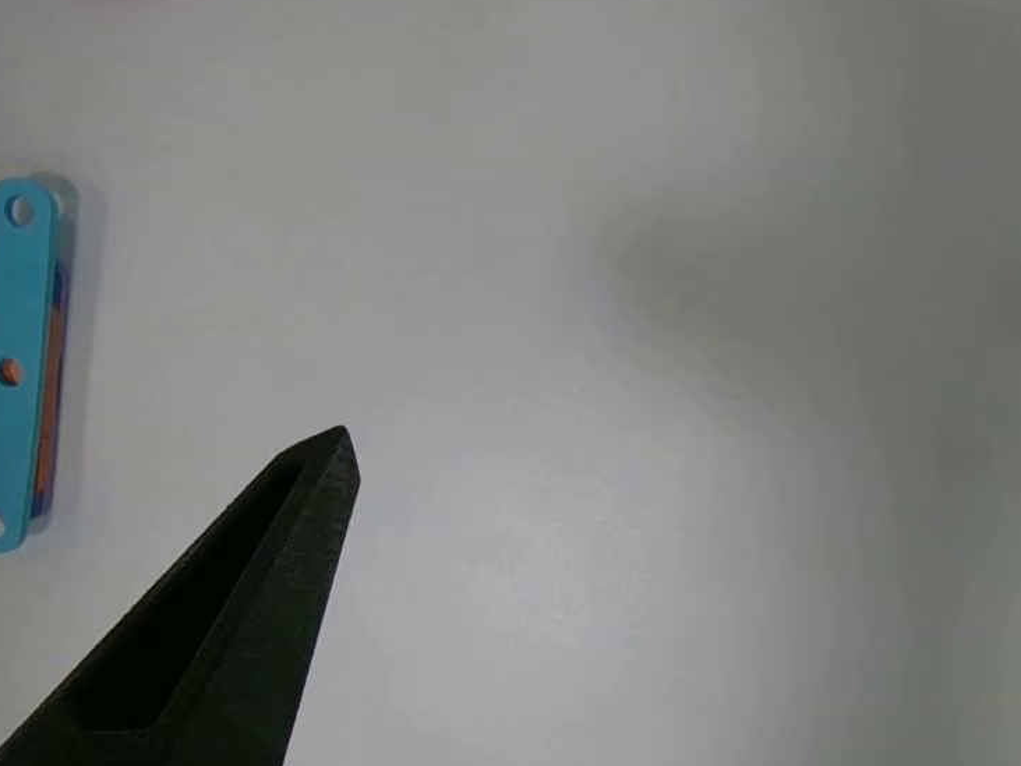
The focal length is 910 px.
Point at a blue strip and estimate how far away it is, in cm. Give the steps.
Pixel: (18, 246)
Edges: (2, 551), (31, 180)
Size in the image = √((31 − 2)² + (551 − 180)²) = 372 px
Actual size ≈ 11.8 cm
Depth = focal length × actual size ÷ size in the image = 910 × 11.8 ÷ 372 = 28.9 cm
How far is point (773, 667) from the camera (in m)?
0.299
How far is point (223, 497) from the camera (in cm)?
30.1
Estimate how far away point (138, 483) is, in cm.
30.1
